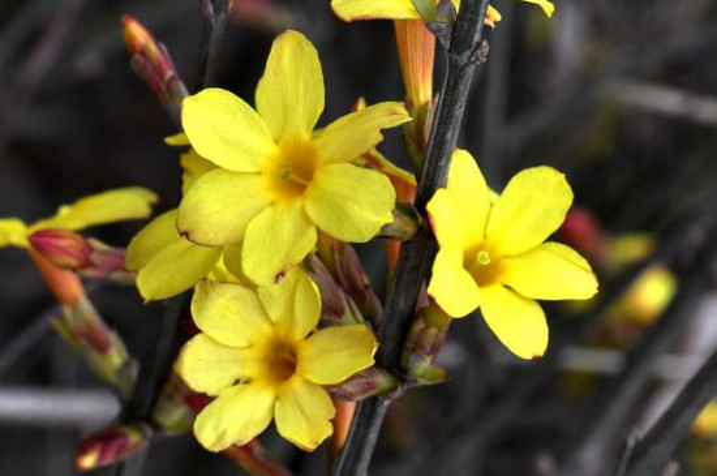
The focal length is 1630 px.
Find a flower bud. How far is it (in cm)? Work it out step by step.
Pixel: (82, 254)
Edge pixels: (29, 236), (134, 275)
Span in the image = √((134 − 29)² + (275 − 236)²) = 112 px
Actual span ≈ 1.1 cm
Distance = focal length × actual span ÷ span in the image = 1630 × 1.1 ÷ 112 = 16.0 cm
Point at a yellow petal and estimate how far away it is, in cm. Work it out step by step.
Pixel: (101, 209)
Edge pixels: (30, 227), (155, 196)
Span in the image = √((155 − 30)² + (227 − 196)²) = 129 px
Actual span ≈ 1.3 cm
Distance = focal length × actual span ÷ span in the image = 1630 × 1.3 ÷ 129 = 16.4 cm
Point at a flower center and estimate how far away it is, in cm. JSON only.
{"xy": [291, 168], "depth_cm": 14.5}
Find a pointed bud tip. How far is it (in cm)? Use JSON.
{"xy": [61, 248], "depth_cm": 16.2}
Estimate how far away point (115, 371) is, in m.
0.178
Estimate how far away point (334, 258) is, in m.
0.151
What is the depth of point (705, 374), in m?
0.160
